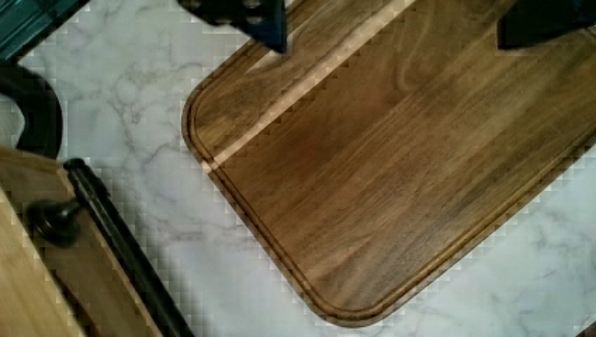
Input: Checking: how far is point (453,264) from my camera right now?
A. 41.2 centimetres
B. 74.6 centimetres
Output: A. 41.2 centimetres
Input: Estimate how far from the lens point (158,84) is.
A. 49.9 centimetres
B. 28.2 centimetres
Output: A. 49.9 centimetres
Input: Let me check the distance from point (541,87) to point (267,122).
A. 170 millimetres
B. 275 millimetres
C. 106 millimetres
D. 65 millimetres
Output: B. 275 millimetres
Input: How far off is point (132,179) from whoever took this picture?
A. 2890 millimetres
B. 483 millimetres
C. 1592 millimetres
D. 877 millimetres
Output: B. 483 millimetres
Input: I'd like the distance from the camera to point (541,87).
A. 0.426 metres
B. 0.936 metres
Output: A. 0.426 metres
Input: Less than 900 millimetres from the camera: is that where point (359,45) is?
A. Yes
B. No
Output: A. Yes
